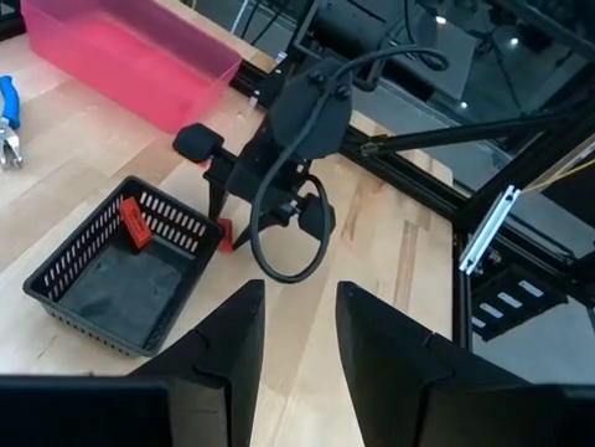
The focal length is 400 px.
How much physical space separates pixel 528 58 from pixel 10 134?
12.867 feet

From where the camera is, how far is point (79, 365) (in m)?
0.32

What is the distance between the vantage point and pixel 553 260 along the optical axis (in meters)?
0.79

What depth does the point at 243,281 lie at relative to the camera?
45.0cm

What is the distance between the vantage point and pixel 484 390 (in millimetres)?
48

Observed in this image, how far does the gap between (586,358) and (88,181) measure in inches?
108.23

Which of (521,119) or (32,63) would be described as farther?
(521,119)

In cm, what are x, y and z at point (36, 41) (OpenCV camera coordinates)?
(-35.0, -24.4, 50.5)

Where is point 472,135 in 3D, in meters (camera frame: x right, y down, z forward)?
(0.269, -0.135, 0.646)

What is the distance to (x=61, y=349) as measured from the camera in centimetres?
31.6

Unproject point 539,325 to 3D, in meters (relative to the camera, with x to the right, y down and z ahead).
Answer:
(1.333, 0.567, 2.328)

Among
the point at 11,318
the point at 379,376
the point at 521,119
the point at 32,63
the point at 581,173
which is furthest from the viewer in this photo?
the point at 581,173

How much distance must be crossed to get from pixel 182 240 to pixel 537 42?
3853mm

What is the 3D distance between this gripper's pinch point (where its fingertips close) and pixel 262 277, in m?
0.36

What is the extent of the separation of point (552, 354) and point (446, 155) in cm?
145.3

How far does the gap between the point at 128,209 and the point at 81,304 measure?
0.10m

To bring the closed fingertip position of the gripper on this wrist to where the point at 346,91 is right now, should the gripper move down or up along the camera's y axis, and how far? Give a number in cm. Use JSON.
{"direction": "up", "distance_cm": 12.3}

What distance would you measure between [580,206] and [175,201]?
3.94 meters

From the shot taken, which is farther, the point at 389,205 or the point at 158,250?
the point at 389,205

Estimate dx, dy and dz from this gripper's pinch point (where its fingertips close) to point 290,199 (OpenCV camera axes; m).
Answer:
(-0.008, -0.043, 0.267)

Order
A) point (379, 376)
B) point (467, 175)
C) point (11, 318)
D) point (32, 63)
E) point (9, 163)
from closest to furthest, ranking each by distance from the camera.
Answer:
point (379, 376)
point (11, 318)
point (9, 163)
point (32, 63)
point (467, 175)

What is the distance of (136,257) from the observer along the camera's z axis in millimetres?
402

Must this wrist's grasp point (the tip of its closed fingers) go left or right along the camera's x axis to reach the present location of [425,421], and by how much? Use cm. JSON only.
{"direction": "right", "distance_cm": 1.9}

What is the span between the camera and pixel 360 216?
0.63 m

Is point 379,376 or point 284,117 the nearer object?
point 379,376

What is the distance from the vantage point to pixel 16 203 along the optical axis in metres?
0.38

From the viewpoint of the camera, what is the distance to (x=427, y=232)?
27.27 inches
